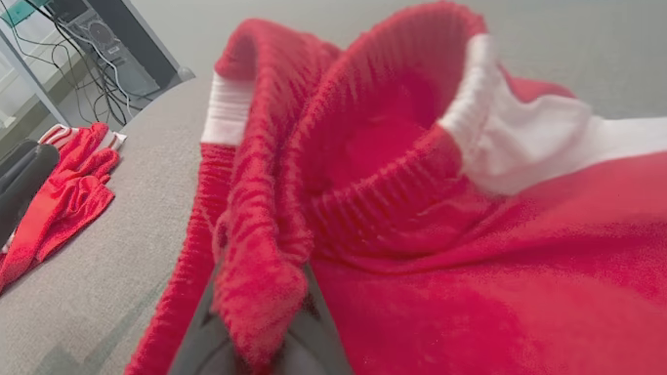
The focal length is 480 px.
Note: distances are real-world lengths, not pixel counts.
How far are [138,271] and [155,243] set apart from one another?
0.024 metres

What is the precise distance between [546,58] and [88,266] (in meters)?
0.337

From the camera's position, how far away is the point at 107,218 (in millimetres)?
392

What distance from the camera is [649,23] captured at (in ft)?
0.892

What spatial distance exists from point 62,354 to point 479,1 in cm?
58.6

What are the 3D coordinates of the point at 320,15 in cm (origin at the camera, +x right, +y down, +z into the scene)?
(-2.2, -26.4, 75.7)

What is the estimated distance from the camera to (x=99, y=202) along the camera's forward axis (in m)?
0.404

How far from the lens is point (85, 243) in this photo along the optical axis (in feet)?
1.242

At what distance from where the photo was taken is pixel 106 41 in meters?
1.641

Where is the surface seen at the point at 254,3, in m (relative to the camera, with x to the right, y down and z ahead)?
(-0.132, -0.303, 0.795)

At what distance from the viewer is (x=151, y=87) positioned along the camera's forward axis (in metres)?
1.765

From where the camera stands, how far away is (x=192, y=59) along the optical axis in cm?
98.4

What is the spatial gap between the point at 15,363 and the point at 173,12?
745mm

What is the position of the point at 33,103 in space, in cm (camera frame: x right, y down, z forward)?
(-168.8, -48.3, 251.2)

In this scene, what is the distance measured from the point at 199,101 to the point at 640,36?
371 millimetres

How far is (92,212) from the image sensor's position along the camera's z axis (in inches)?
15.85

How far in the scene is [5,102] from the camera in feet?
7.950
